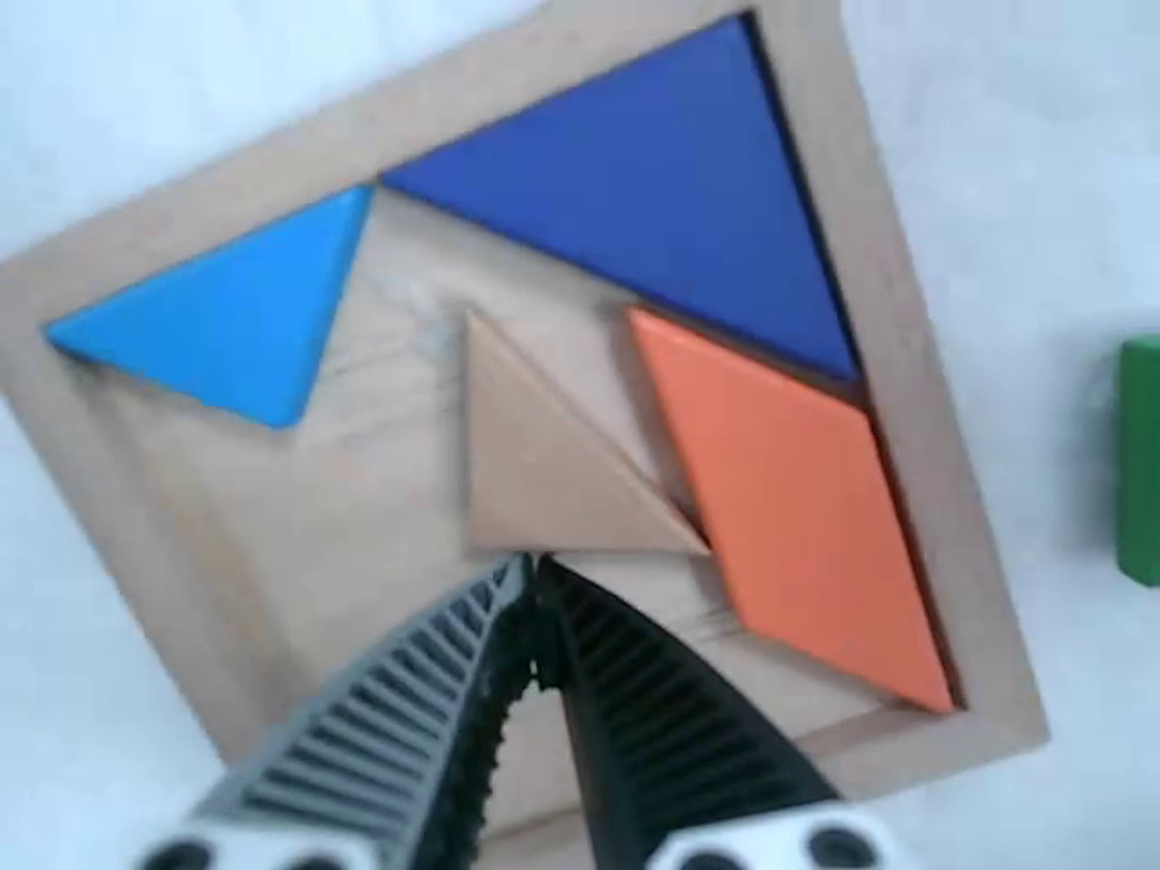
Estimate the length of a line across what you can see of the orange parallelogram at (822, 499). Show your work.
True size ≈ 2.5 cm
Opposite edges: (709, 540), (887, 476)
Apparent size = √((887 - 709)² + (540 - 476)²) = 189 px
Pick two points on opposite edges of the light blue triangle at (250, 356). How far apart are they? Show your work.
True size ≈ 2.4 cm
Opposite edges: (204, 255), (282, 426)
Apparent size = √((282 - 204)² + (426 - 255)²) = 188 px
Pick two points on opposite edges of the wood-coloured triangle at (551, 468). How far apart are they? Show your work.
True size ≈ 2.5 cm
Opposite edges: (474, 544), (596, 425)
Apparent size = √((596 - 474)² + (544 - 425)²) = 170 px
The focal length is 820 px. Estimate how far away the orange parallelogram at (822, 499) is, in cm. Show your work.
Depth = focal length × true size / apparent size = 820 × 2.5 / 189 = 10.8 cm
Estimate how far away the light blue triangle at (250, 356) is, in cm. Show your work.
Depth = focal length × true size / apparent size = 820 × 2.4 / 188 = 10.5 cm
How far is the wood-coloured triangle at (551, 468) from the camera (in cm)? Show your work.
Depth = focal length × true size / apparent size = 820 × 2.5 / 170 = 12.1 cm
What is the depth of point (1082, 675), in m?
0.124
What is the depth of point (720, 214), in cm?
10.1
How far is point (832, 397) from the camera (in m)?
0.108
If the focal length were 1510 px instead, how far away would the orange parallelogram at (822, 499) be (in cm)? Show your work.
Depth = focal length × true size / apparent size = 1510 × 2.5 / 189 = 20.0 cm
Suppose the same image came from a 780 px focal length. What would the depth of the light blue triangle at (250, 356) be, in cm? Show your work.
Depth = focal length × true size / apparent size = 780 × 2.4 / 188 = 10.0 cm
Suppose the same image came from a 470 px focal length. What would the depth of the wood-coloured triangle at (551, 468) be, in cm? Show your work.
Depth = focal length × true size / apparent size = 470 × 2.5 / 170 = 6.9 cm
